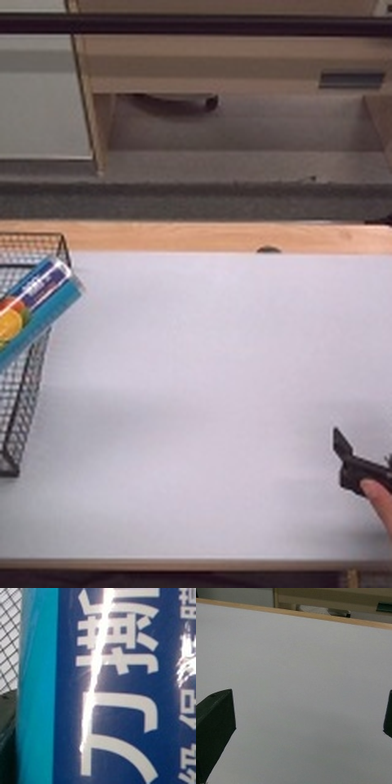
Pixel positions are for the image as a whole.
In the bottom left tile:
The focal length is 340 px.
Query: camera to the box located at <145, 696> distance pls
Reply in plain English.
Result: I'd say 6.0cm.
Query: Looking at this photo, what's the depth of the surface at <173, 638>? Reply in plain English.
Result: Close to 6.1cm.
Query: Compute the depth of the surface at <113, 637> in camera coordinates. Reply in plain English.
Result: Maybe 6.2cm.
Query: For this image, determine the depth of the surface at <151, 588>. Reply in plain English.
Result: About 6.2cm from the camera.
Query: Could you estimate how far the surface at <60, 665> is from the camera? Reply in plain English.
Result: 6.6cm from the camera.
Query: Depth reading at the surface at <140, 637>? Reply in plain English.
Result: Somewhere near 6.2cm.
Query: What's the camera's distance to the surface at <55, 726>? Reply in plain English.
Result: Roughly 6.5cm.
